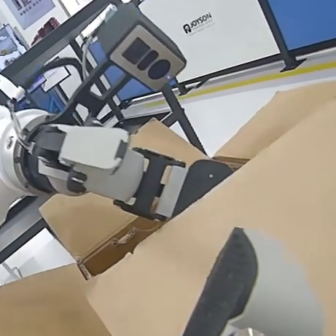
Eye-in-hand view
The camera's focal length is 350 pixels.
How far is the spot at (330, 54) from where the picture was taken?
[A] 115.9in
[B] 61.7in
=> [A]
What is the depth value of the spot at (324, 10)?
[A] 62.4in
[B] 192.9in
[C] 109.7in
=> [C]
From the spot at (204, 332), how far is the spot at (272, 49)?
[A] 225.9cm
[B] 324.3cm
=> [B]
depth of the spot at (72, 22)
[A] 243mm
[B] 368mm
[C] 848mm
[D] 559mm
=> [C]
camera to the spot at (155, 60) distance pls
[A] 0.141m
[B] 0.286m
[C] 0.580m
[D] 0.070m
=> [B]
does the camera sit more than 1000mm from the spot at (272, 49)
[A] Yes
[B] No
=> [A]
